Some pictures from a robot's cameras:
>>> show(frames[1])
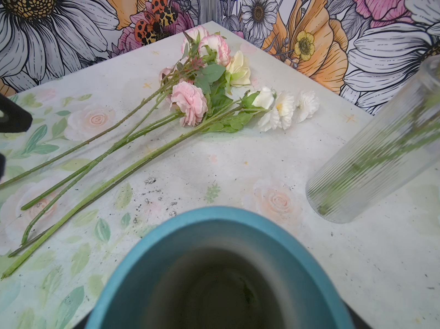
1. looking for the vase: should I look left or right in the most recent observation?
right
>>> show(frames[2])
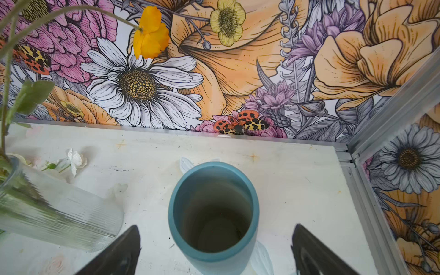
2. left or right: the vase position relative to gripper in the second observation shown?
left
